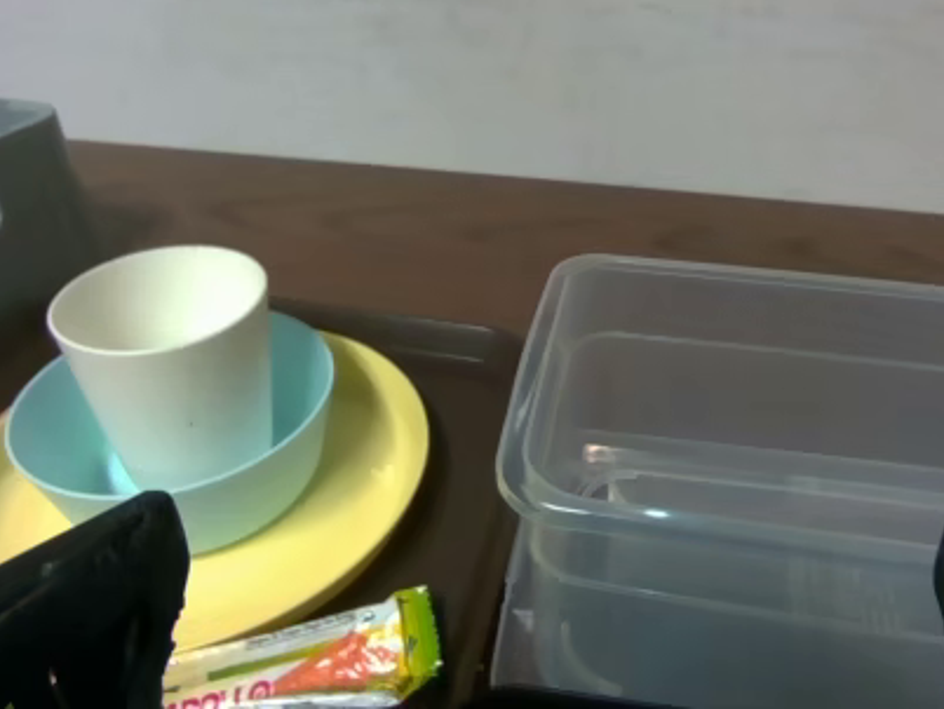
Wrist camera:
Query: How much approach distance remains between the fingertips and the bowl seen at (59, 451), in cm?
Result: 16.1 cm
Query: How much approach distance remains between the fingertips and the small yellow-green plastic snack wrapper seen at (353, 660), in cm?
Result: 9.6 cm
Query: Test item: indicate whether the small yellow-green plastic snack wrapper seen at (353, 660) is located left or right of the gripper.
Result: left
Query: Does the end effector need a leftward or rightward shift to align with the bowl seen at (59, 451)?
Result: left
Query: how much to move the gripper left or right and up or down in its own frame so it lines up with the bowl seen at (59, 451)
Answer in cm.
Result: left 18.8 cm and down 10.6 cm
